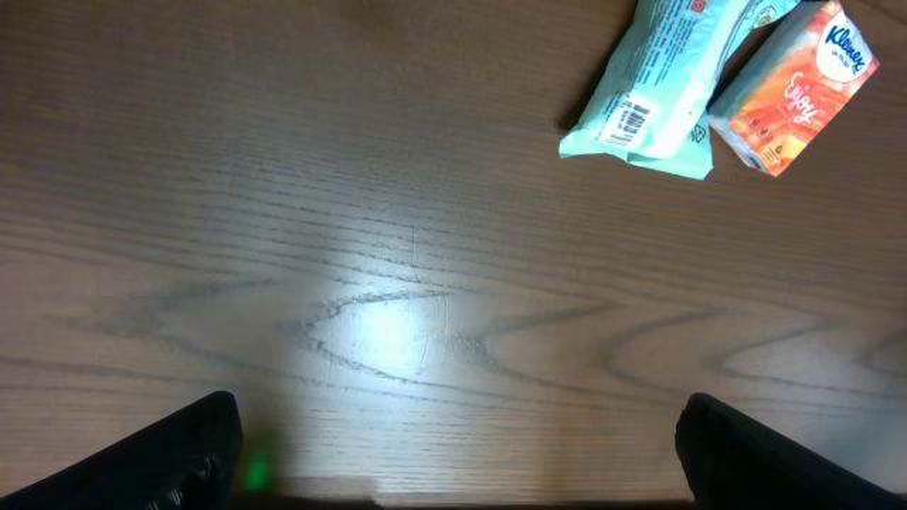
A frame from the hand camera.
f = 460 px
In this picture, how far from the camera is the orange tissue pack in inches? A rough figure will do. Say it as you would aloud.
nine inches

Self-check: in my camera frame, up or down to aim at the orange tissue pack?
up

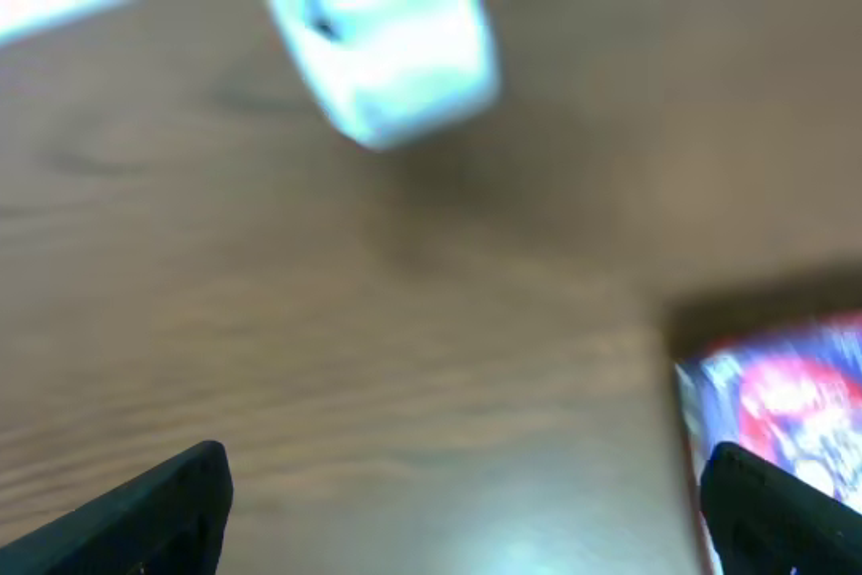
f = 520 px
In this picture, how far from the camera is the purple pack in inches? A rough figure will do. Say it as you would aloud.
eight inches

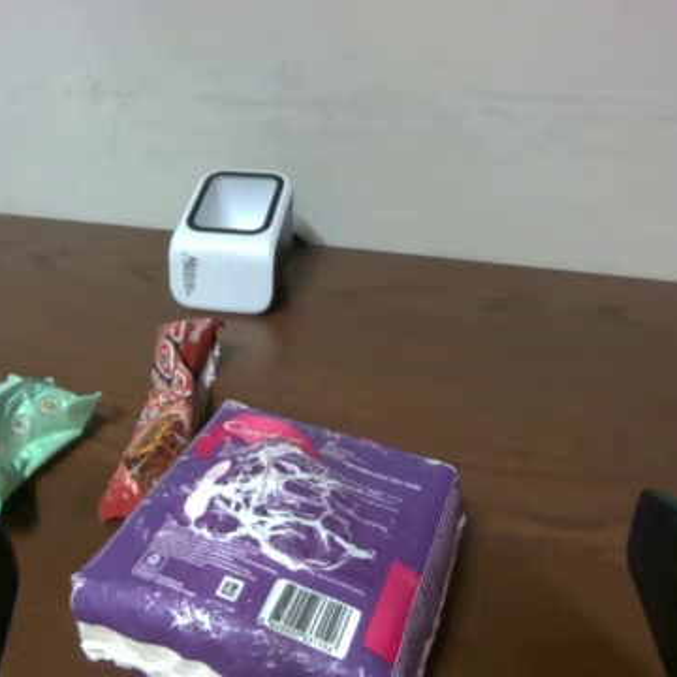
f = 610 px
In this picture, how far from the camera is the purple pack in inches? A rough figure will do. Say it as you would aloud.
nine inches

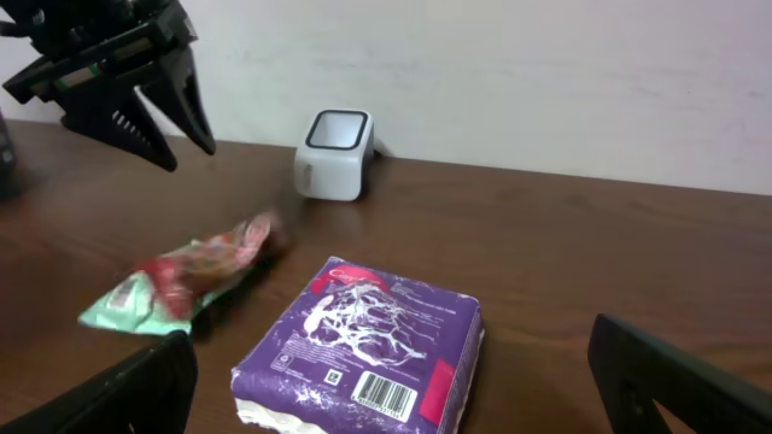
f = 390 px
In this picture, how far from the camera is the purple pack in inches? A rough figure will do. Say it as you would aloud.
nine inches

